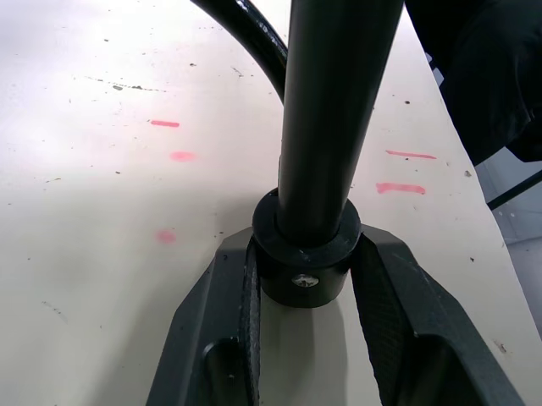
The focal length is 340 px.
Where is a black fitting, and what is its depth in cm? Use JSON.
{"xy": [301, 277], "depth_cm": 8.0}
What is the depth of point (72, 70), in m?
0.142
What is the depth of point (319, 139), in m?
0.061
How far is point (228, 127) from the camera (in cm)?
13.9
